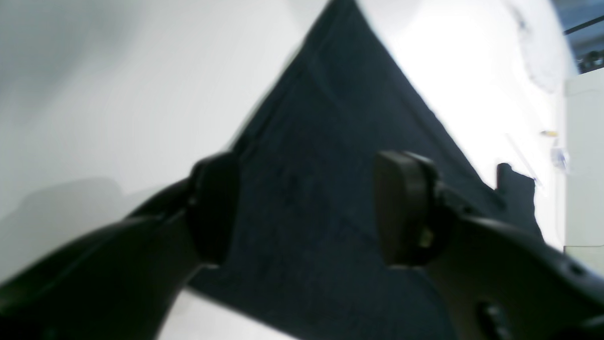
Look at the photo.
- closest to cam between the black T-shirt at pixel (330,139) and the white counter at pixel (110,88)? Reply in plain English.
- Should be the white counter.
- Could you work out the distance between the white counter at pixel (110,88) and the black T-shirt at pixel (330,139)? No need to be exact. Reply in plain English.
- My estimate is 7 inches.
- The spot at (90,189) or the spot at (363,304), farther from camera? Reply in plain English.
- That's the spot at (363,304).
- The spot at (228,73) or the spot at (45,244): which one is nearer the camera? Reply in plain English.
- Looks like the spot at (45,244).
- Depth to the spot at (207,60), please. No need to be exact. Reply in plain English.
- It's roughly 9 inches from the lens.
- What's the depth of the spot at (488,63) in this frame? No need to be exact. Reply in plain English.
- I'd say 20 inches.
